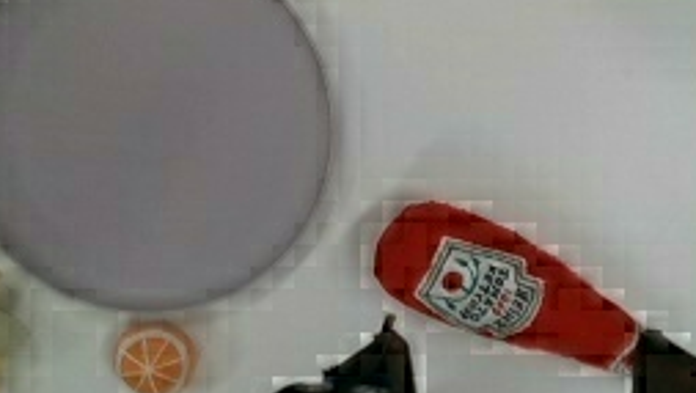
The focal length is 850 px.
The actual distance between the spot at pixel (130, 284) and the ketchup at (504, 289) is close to 0.23 meters.
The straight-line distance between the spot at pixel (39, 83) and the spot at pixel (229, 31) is 0.12 meters.
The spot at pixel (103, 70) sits 0.52 meters from the camera.
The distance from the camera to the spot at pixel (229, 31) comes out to 0.52 meters.
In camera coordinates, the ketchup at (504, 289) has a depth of 0.50 meters.
